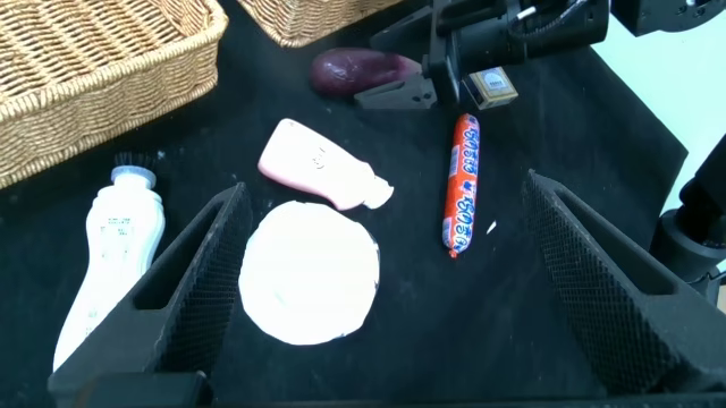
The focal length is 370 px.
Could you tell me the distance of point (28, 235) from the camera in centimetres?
22.9

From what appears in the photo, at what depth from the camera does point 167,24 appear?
31.7 cm

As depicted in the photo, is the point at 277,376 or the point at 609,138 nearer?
the point at 277,376

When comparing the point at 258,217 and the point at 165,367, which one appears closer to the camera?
the point at 165,367

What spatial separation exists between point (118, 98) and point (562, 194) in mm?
270

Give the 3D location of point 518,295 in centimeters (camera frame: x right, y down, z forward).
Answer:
(16.2, 9.2, 36.4)

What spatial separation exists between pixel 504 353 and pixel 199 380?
0.331 meters

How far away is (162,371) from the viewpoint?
0.067m

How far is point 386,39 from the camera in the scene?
39.4cm

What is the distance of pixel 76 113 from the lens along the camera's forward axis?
0.757 feet

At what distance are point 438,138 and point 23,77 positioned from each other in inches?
14.19

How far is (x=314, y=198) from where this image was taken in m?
0.317

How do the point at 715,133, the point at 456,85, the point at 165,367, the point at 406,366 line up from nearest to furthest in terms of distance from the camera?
the point at 165,367, the point at 406,366, the point at 456,85, the point at 715,133

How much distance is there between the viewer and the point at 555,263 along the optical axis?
0.337 feet

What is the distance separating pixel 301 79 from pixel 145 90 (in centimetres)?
14.9

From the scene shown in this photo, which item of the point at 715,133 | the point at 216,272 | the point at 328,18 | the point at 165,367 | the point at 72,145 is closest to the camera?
the point at 165,367

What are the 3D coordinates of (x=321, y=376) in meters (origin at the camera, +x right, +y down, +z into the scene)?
(-0.025, 0.125, 0.263)

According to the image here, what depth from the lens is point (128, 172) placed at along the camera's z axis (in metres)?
0.239

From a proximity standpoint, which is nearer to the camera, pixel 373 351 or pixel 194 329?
pixel 194 329

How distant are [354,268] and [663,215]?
0.498 meters

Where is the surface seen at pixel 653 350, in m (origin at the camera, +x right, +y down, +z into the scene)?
(0.056, 0.028, 0.068)

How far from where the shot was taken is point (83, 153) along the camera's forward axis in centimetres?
26.0
